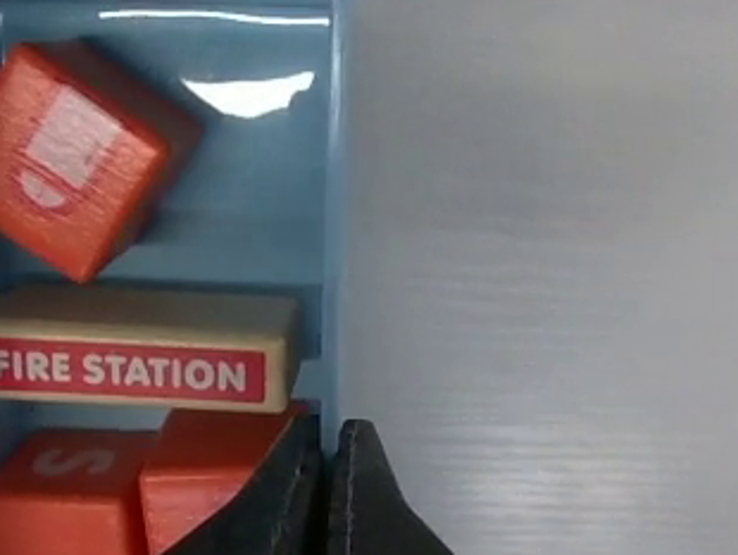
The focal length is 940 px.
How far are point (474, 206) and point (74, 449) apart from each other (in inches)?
3.82

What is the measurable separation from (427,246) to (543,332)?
0.034 m

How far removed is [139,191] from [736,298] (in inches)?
5.42

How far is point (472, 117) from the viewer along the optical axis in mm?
197

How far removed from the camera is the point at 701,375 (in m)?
0.220

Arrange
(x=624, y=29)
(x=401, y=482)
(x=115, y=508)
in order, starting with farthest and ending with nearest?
(x=401, y=482), (x=624, y=29), (x=115, y=508)

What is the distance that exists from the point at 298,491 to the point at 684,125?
5.32 inches

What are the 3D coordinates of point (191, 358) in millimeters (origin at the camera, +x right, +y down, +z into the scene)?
(-32, 15, 168)

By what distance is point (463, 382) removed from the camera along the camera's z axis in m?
0.212

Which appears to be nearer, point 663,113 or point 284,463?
point 284,463

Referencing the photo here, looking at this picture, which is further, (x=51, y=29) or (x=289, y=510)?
(x=51, y=29)

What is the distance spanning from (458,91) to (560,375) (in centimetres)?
6.9

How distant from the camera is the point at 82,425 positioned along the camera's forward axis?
194 mm

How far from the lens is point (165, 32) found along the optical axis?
0.587 feet

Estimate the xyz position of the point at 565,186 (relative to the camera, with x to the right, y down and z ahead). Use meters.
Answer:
(0.043, -0.019, 0.204)

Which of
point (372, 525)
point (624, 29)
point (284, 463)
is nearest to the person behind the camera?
point (372, 525)

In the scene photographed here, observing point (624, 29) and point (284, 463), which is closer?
point (284, 463)

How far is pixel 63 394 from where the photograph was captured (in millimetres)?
168

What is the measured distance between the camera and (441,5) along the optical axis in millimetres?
190

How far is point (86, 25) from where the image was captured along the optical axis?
17.8 centimetres

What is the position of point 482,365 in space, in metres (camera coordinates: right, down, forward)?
(0.026, 0.020, 0.212)

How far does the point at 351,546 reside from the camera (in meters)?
0.090
